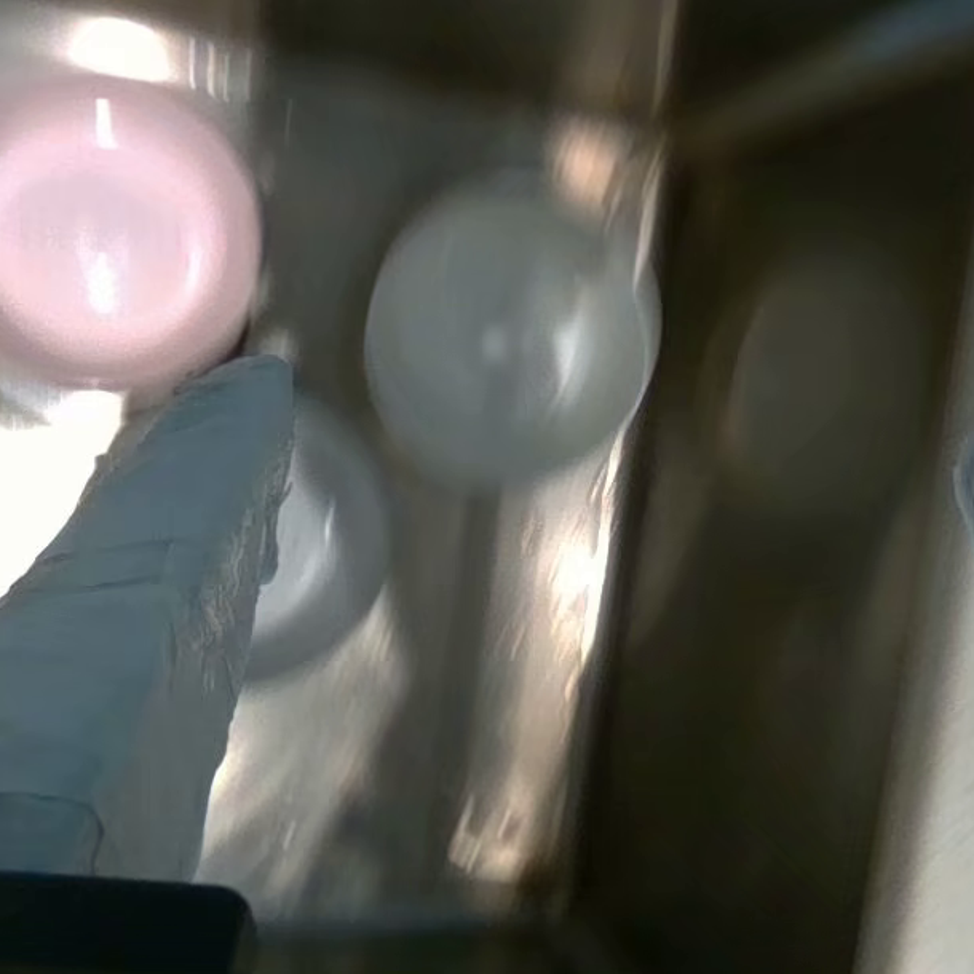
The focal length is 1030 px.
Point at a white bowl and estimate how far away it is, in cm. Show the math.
Position in the image: (508, 326)
Edges: (438, 198), (571, 465)
Size in pixels = √((571 − 438)² + (465 − 198)²) = 298 px
True size ≈ 12.5 cm
Depth = focal length × true size ÷ size in pixels = 1030 × 12.5 ÷ 298 = 43.2 cm
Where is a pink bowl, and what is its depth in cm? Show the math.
Position in the image: (83, 230)
Edges: (66, 69), (102, 390)
Size in pixels = √((102 − 66)² + (390 − 69)²) = 323 px
True size ≈ 12.1 cm
Depth = focal length × true size ÷ size in pixels = 1030 × 12.1 ÷ 323 = 38.6 cm
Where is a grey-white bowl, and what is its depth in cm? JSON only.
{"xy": [324, 534], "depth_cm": 44.0}
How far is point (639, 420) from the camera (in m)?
0.48
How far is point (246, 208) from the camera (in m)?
0.41
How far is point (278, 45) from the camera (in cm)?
40.6
